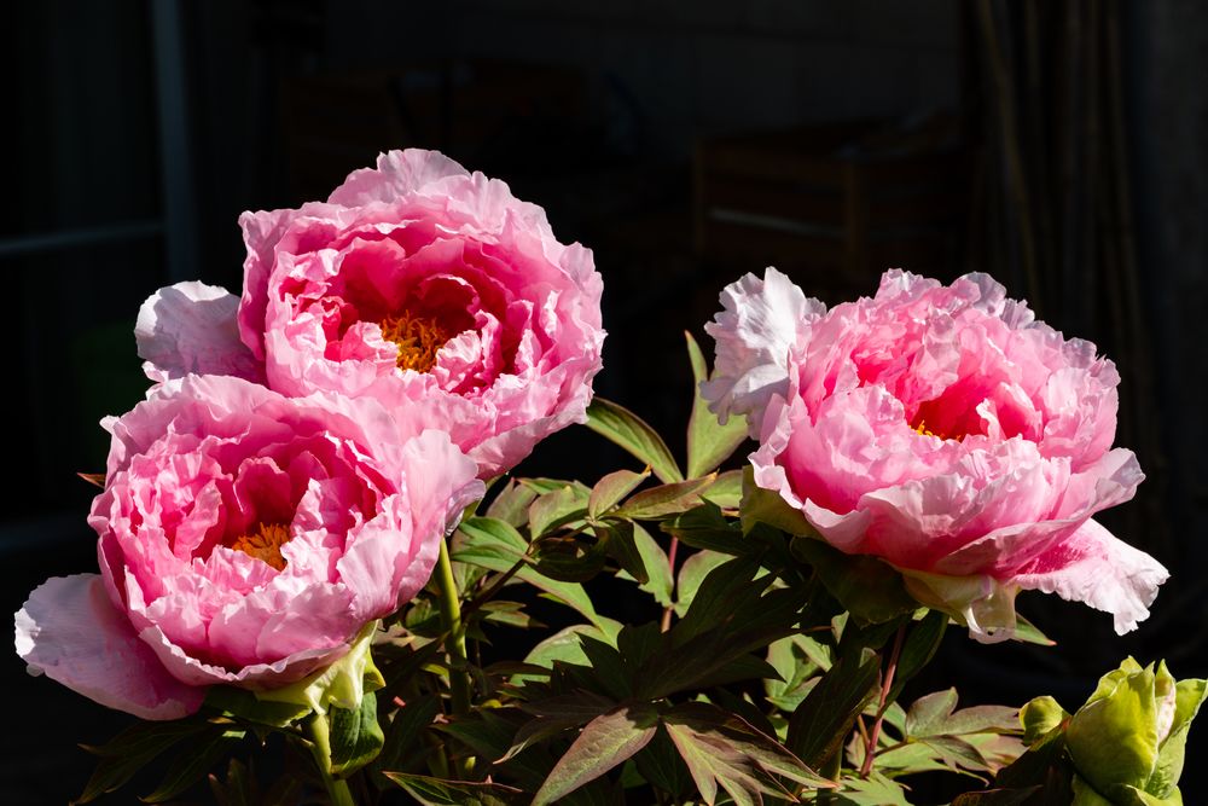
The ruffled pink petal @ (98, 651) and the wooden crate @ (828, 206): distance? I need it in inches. 116.0 inches.
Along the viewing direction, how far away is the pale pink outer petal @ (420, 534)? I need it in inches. 35.4 inches.
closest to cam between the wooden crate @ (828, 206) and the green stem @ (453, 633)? The green stem.
